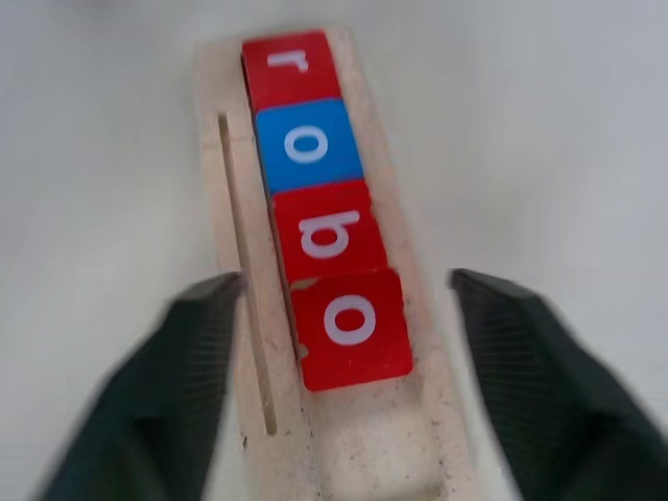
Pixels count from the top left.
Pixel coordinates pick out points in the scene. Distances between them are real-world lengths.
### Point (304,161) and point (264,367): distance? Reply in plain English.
I get 0.060 metres.

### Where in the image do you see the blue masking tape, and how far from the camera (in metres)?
I can't tell, because I don't see any blue masking tape.

